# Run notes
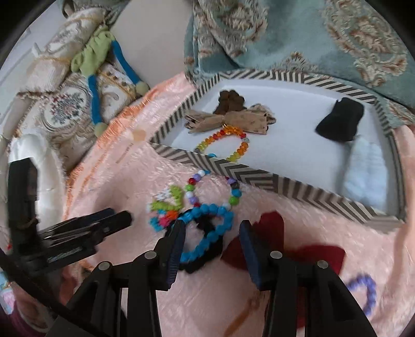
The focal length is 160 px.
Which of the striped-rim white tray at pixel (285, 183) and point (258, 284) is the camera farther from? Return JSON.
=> {"result": "striped-rim white tray at pixel (285, 183)"}
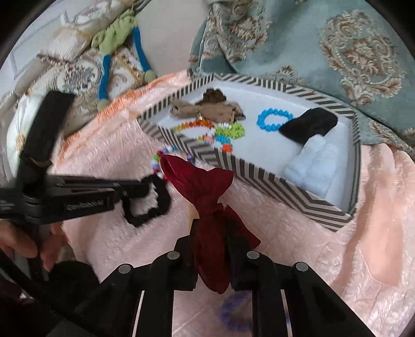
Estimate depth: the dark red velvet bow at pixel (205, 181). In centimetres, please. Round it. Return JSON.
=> {"result_cm": 13}
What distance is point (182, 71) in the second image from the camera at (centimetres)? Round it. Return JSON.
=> {"result_cm": 52}
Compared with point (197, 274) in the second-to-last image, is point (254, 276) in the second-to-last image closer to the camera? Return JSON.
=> {"result": true}
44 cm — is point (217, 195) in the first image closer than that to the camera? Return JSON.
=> {"result": true}
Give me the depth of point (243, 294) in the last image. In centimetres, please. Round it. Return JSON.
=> {"result_cm": 10}
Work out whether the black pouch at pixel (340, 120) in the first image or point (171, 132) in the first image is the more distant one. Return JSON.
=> {"result": "point (171, 132) in the first image"}
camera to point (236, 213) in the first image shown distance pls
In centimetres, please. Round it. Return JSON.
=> {"result_cm": 16}
